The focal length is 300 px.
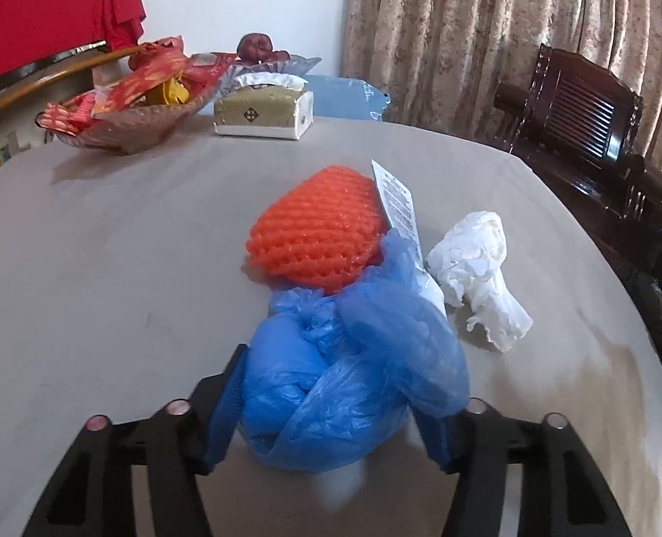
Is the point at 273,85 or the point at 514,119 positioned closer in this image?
the point at 273,85

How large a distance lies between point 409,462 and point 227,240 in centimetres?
17.5

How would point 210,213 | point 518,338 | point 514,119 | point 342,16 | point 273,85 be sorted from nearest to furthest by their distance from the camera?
point 518,338, point 210,213, point 273,85, point 514,119, point 342,16

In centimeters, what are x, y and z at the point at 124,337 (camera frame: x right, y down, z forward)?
(-11.5, 3.8, 13.4)

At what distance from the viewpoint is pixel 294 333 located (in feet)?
0.365

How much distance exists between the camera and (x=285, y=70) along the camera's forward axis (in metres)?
0.468

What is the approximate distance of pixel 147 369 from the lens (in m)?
0.123

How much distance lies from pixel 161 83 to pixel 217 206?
197 millimetres

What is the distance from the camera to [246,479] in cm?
9.4

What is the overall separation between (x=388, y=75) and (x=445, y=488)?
91.80 inches

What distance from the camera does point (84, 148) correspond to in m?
0.364

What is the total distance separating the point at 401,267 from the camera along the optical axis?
123mm

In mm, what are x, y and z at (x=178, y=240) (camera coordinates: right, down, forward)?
(-110, -20, 195)

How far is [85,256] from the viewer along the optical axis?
175 millimetres

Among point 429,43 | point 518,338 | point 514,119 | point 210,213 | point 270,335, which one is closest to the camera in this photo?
point 270,335

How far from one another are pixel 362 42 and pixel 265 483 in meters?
2.542

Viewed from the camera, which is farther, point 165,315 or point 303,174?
point 303,174

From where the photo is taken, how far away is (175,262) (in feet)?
0.588

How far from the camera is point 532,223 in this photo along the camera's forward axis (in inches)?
10.10

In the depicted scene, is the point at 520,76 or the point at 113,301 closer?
the point at 113,301

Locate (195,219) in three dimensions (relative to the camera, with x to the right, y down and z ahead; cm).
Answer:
(-10.7, -3.8, 21.5)

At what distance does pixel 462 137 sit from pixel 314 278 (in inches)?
80.66

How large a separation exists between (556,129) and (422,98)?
97.7 cm
